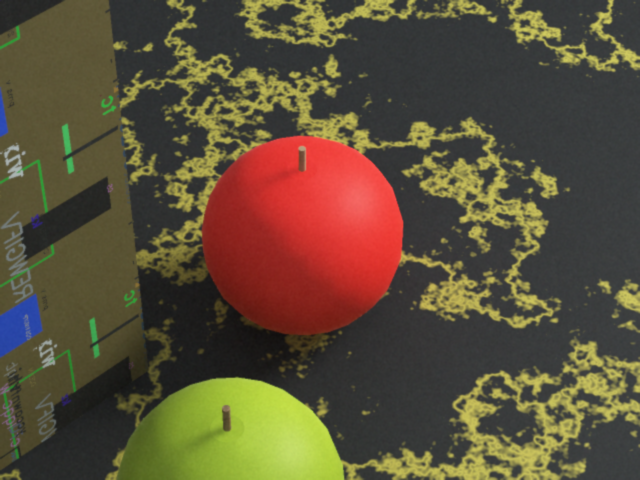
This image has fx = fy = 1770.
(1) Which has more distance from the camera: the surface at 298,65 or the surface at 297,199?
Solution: The surface at 298,65
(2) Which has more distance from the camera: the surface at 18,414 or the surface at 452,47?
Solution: The surface at 452,47
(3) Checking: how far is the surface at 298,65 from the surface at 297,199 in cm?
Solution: 15.8 cm
